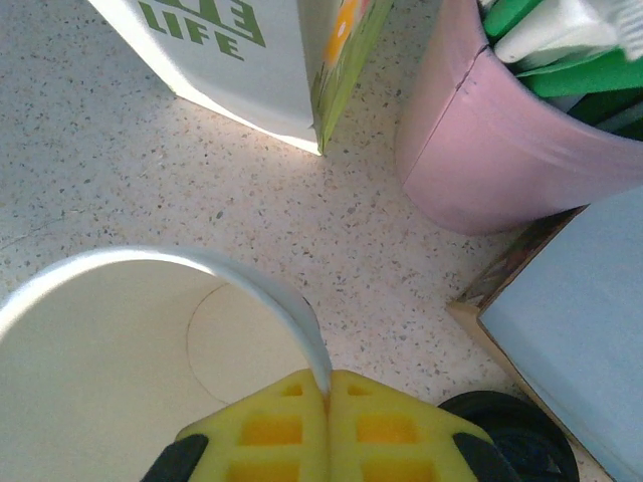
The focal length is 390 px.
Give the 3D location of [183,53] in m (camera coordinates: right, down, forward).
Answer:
(-0.066, -0.090, 0.184)

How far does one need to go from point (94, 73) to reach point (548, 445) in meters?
0.36

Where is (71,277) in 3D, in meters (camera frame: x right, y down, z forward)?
(-0.057, 0.007, 0.088)

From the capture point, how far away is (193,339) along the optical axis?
0.536 feet

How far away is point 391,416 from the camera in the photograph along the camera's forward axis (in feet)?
0.23

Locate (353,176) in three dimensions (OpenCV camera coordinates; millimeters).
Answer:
(19, -44, 254)

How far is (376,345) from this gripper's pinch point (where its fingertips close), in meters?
0.16

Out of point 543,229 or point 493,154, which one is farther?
point 543,229

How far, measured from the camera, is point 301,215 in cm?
25.4

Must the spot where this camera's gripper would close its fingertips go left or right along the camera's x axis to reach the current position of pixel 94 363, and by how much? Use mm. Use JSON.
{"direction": "left", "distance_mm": 70}

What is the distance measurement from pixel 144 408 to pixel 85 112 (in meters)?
0.22

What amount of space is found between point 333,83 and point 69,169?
193 mm

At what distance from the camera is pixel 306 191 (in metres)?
0.26

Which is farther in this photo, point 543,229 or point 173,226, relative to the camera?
point 173,226

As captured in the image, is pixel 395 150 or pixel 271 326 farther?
pixel 395 150

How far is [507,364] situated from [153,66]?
0.25 metres

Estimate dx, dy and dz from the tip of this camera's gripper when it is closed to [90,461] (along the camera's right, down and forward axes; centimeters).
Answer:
(-6.8, 2.8, 1.9)

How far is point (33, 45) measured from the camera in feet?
0.90

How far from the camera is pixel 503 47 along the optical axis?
94 mm

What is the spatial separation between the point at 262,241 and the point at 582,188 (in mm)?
178

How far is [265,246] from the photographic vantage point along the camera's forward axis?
0.830ft

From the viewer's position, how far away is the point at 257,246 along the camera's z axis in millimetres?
253

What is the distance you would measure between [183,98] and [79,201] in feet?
0.32

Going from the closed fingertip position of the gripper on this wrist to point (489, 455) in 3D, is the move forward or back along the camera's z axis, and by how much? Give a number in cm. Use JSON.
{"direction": "back", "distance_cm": 3.6}

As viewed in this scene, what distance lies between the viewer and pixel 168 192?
26.0 centimetres

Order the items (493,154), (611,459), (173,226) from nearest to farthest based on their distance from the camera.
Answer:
(493,154)
(611,459)
(173,226)

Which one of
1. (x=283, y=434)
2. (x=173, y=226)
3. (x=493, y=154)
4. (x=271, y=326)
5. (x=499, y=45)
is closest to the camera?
(x=283, y=434)
